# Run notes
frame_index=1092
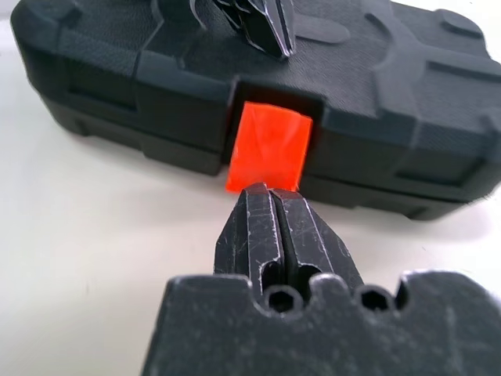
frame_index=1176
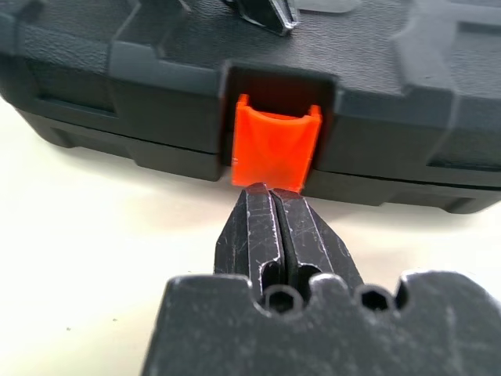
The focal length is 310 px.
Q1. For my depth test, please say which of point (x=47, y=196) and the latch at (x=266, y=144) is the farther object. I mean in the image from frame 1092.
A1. point (x=47, y=196)

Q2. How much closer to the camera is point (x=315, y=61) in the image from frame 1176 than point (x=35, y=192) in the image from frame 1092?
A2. 1.5 in

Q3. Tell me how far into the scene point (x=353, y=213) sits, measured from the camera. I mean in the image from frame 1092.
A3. roughly 6.6 in

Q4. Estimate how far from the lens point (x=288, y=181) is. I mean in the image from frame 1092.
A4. roughly 4.6 in

